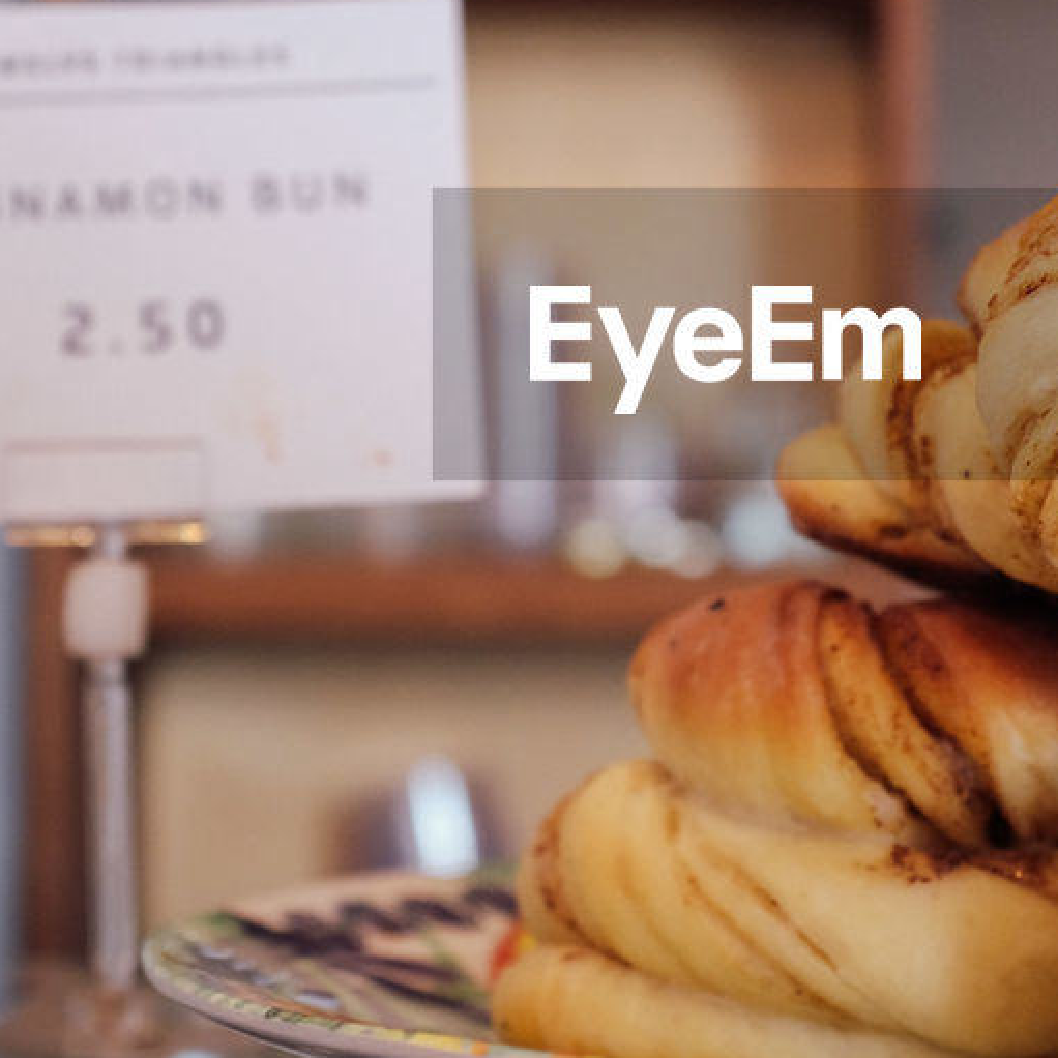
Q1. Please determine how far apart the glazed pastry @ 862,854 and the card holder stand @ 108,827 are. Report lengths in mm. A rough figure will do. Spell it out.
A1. One hundred seventy-one millimetres.

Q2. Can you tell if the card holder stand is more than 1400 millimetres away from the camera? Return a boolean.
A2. False

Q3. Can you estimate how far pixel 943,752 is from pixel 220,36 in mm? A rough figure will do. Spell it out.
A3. One hundred sixty-six millimetres.

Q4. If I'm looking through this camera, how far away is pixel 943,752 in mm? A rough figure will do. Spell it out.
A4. Four hundred ninety-eight millimetres.

